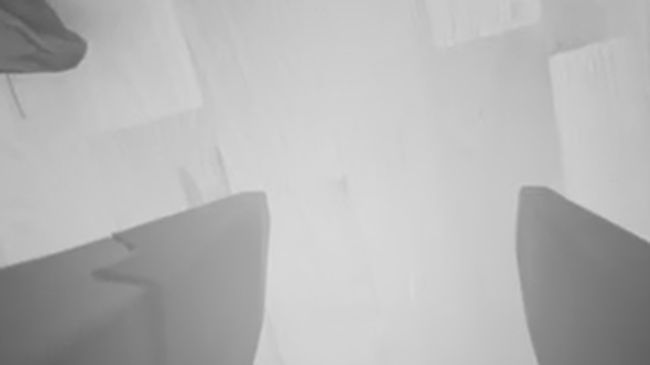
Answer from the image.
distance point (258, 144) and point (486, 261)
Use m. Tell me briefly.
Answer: Estimated: 0.119 metres.
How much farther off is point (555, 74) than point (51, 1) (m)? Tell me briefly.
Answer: Close to 0.043 metres.
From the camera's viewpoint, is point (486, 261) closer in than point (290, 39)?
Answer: no
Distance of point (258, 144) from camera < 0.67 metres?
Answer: yes
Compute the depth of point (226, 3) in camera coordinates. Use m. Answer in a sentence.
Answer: The depth is 0.275 metres.
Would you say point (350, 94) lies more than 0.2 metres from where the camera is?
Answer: yes
